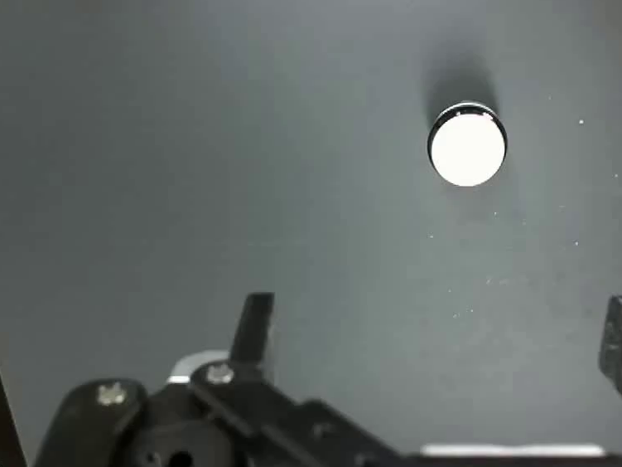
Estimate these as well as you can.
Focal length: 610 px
### The bottle located at [466, 150] is how far from the camera?
roughly 46.6cm

### Does the spot at pixel [187, 172] appear deeper in the image than the spot at pixel [473, 82]? Yes or no?
yes

### Straight-line distance, the spot at pixel [187, 172] to the bottle located at [466, 150]?
roughly 31.0cm

### How far back from the lens is the spot at pixel [552, 215]?
roughly 57.9cm

### Could you tell me how far apart the spot at pixel [383, 148] and the spot at pixel [126, 420] really are?
roughly 51.9cm

### Depth comparison between the spot at pixel [71, 255] and the spot at pixel [126, 420]: which is farther?
the spot at pixel [71, 255]

